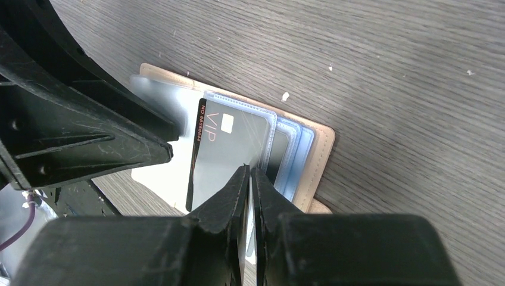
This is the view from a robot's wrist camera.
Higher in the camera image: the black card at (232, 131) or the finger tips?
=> the black card at (232, 131)
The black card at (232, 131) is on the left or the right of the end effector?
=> left
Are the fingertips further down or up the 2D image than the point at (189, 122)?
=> down
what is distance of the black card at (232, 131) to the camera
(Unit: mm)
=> 159 millimeters
